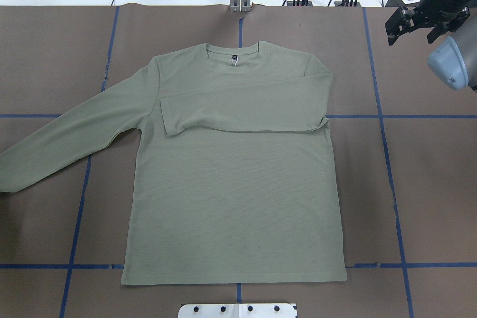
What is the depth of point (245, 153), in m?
0.85
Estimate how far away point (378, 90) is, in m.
0.93
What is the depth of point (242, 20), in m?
1.02
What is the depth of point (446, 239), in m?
0.79
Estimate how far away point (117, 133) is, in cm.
86.2
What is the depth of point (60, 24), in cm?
100.3
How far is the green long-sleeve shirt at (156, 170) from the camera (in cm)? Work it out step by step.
Physical span: about 63.3 cm
Edge pixels: (153, 56), (158, 284)
Span in the image = sqrt((158 - 153)^2 + (284 - 56)^2) = 228 px
Focal length: about 320 px
Distance = focal length * physical span / span in the image = 320 * 63.3 / 228 = 88.8 cm
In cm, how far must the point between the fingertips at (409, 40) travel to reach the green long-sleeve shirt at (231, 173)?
52.5
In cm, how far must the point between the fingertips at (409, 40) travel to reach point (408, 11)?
11.3
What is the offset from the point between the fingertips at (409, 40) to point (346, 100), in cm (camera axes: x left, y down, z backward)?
8.1, 10.3, -20.2
